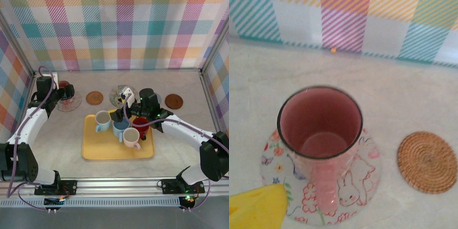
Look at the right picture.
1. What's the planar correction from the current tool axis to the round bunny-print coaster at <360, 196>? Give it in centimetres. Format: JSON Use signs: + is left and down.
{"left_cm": 2, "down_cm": 15}
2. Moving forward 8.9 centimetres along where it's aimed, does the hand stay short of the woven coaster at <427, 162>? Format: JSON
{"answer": true}
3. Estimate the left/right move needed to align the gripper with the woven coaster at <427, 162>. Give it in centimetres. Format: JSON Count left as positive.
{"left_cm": -9}
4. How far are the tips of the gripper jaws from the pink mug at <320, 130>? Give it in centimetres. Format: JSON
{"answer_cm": 22}
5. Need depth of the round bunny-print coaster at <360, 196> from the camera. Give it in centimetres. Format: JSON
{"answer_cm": 28}
